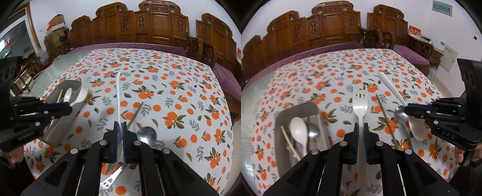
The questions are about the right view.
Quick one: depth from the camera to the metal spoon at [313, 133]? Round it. 7 in
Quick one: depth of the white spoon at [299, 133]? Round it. 7 in
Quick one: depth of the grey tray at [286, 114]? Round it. 7 in
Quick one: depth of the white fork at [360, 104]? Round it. 6 in
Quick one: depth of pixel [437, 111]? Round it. 5 in
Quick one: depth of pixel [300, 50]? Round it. 33 in
